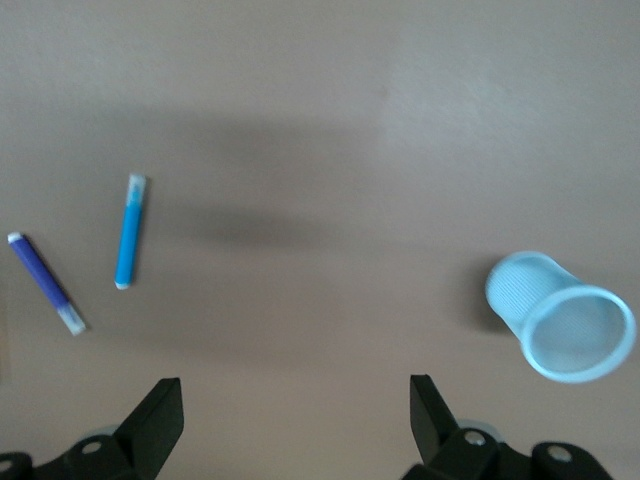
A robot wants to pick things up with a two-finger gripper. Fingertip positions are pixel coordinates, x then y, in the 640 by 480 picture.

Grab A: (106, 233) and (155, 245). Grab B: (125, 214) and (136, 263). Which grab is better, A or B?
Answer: A

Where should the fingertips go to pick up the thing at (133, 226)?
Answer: [[115, 234], [147, 243]]

